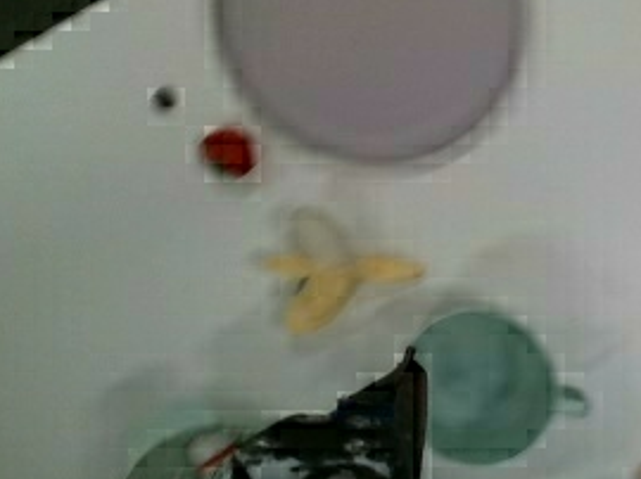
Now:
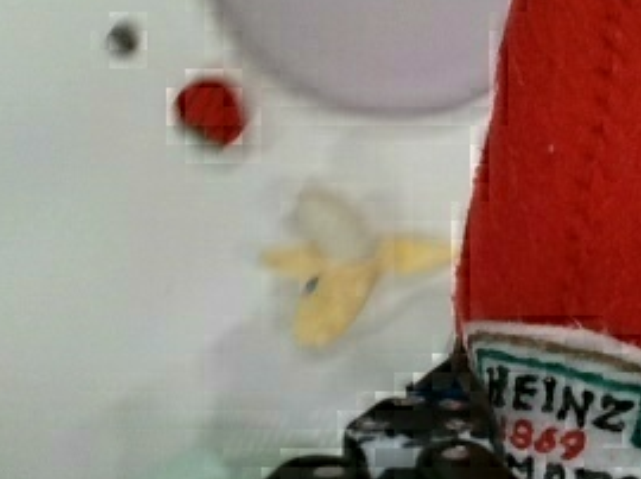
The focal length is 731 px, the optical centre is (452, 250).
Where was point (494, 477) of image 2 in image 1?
on the gripper
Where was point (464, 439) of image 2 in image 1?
on the gripper
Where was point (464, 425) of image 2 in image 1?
on the gripper
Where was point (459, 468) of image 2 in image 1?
on the gripper
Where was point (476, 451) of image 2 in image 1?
on the gripper
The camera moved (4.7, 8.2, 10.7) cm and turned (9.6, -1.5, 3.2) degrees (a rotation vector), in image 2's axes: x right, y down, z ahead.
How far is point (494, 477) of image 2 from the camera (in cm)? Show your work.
Match in image 1: it moves with the camera, so can't triangulate
Depth ≈ 10.3 cm
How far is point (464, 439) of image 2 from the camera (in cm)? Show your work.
Match in image 1: it moves with the camera, so can't triangulate
Depth ≈ 11.4 cm
